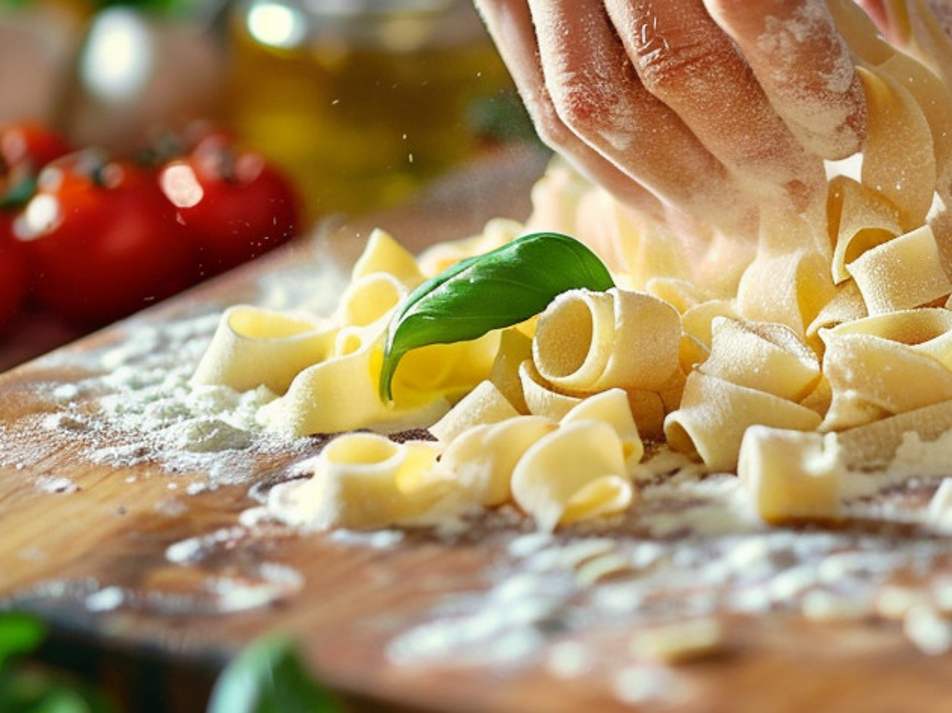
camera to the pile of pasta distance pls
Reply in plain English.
The camera's distance to the pile of pasta comes out to 26.0 inches.
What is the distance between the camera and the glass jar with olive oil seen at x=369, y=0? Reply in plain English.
The depth of the glass jar with olive oil seen at x=369, y=0 is 36.9 inches.
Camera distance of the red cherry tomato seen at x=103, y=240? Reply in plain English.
In this image, the depth of the red cherry tomato seen at x=103, y=240 is roughly 32.6 inches.
